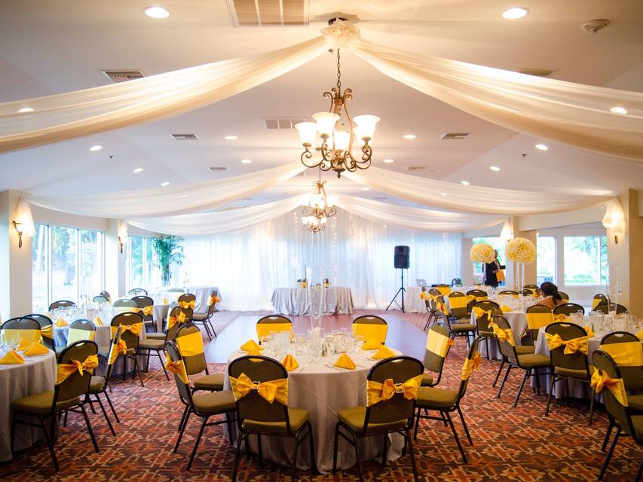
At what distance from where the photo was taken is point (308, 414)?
13.3 ft

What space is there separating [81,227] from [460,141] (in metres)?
8.53

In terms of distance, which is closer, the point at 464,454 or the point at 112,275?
the point at 464,454

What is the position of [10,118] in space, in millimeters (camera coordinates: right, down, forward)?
(-1908, -753, 3065)

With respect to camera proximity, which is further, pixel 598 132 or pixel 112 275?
pixel 112 275

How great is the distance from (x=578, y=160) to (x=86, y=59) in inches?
283

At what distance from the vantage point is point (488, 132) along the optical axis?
7304 mm

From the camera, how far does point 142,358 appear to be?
317 inches

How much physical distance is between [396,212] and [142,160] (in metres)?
5.30

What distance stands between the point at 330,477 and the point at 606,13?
4.13 m

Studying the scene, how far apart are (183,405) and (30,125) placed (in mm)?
3989

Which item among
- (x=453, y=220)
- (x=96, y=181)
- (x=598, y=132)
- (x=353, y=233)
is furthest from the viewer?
(x=353, y=233)

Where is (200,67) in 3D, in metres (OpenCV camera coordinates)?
(-0.84, -1.20, 3.44)

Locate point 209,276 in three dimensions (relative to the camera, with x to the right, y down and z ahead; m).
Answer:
(-3.84, 1.21, 17.13)

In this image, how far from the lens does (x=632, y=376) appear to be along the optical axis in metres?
4.74

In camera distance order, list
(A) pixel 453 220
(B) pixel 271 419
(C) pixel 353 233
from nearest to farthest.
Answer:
(B) pixel 271 419 → (A) pixel 453 220 → (C) pixel 353 233

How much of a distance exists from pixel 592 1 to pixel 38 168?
7581 mm

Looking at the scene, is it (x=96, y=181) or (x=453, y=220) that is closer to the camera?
(x=96, y=181)

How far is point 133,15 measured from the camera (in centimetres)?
363

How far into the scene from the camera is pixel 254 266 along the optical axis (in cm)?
1693

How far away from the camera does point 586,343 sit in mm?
5304

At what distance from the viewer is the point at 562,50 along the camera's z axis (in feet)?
14.1

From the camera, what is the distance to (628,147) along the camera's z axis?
293cm
